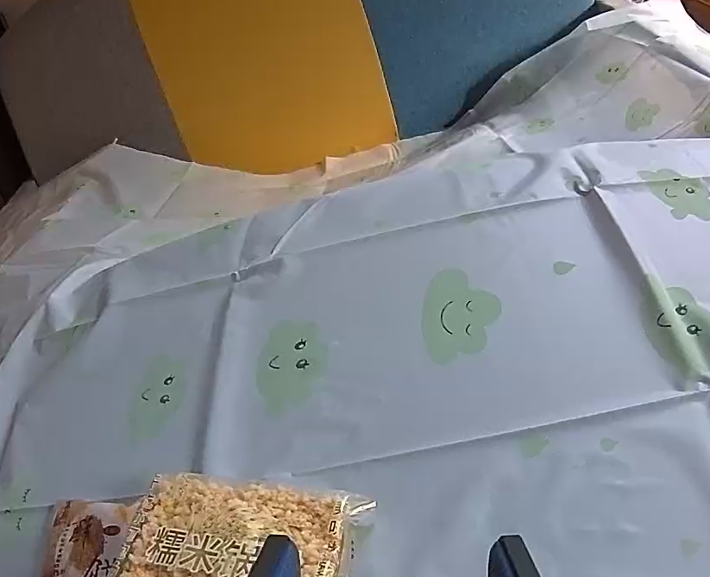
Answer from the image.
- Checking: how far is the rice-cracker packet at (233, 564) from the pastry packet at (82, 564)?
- 98 millimeters
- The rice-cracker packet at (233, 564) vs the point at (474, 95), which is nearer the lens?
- the rice-cracker packet at (233, 564)
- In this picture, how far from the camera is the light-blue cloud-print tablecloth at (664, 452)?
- 195 millimeters
